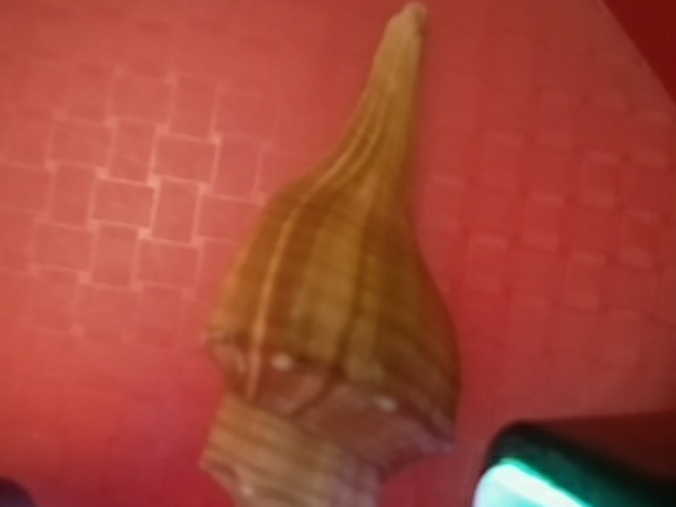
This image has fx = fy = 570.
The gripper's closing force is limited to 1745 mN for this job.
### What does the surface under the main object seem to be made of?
It seems to be made of plastic or a similar smooth material with a woven pattern.

### Need depth of the point at column 461, row 38 from the camera. Use inches. Just the number.
3.7

### Give me the range from the camera to the point at column 353, row 382. Use inches. Just the number.
2.3

### Would you say the shell near column 334, row 339 lies more than 3 inches from where the camera is? Return a boolean.
False

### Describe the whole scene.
A brown and tan striped seashell with a long narrow end lies on a red surface with a basket-weave pattern. A dark object with a bright greenish-white area shows at the lower right, and a small dark shape is at the lower left corner. The picture is rather blurry.

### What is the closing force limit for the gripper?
1745 mN

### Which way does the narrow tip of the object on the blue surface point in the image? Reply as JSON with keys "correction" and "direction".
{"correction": "the surface is red, not blue", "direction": "up"}

### I need to know which of the point at column 398, row 226 and the point at column 513, row 30 is farther from the camera.
point at column 513, row 30

